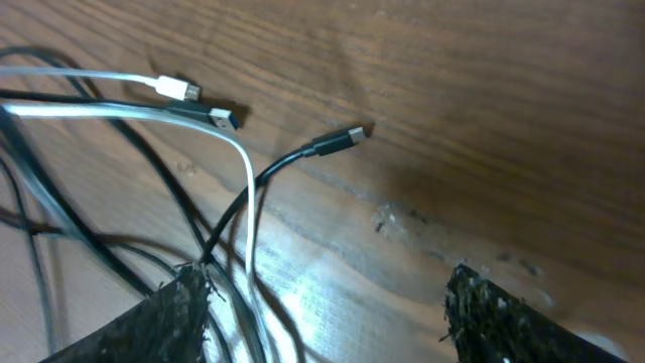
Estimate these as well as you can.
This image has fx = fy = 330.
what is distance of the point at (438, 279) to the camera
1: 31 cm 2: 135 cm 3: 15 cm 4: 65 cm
3
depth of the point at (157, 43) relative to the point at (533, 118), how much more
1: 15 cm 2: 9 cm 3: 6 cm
3
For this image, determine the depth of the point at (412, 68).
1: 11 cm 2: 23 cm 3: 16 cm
3
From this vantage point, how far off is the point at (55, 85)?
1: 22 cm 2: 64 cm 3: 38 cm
1
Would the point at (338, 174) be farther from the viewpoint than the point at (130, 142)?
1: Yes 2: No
2
